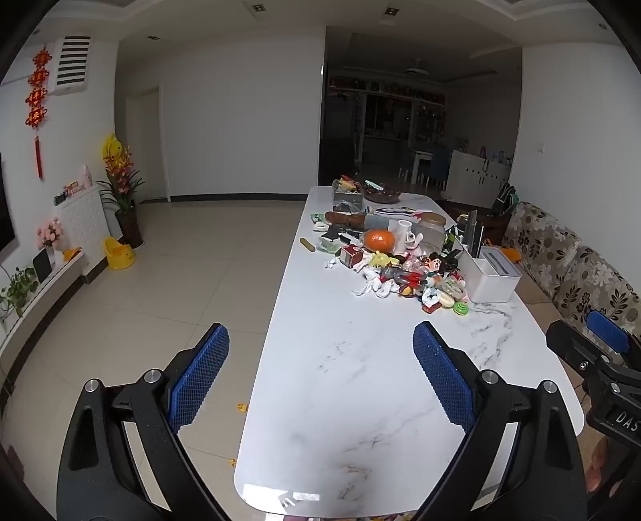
- closest to cam between the spot at pixel (387, 259) and the yellow potty near (118, 252)?
= spot at pixel (387, 259)
- I want to know how far the spot at pixel (397, 309) is from the camera. Report lengths in millimeters. Number only.
= 604
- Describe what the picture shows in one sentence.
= A home interior with a white marble-patterned table holding a pile of small toys and household items, seen past black gripper jaws with blue textured pads, with a patterned sofa on the right and plants on the left.
- How far off is the long white marble table near (360, 400) from whoever took this picture, in millimeters? Number only.
= 392
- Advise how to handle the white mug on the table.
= Grip it gently by its handle or sides and keep it upright, lifting it clear of the surrounding clutter.
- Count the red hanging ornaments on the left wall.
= There is one red hanging ornament on the left wall.
